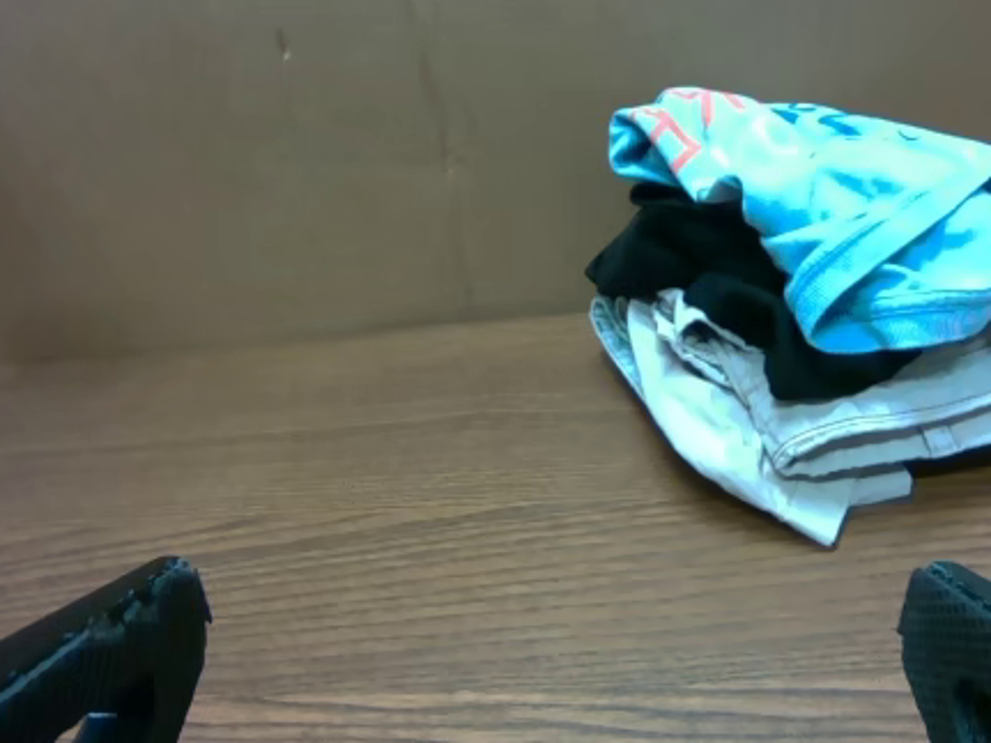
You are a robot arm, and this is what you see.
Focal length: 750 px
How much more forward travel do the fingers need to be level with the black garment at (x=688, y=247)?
Around 34 cm forward.
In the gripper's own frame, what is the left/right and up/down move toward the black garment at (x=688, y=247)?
Shift 8 cm right and 7 cm down.
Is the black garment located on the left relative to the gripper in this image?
No.
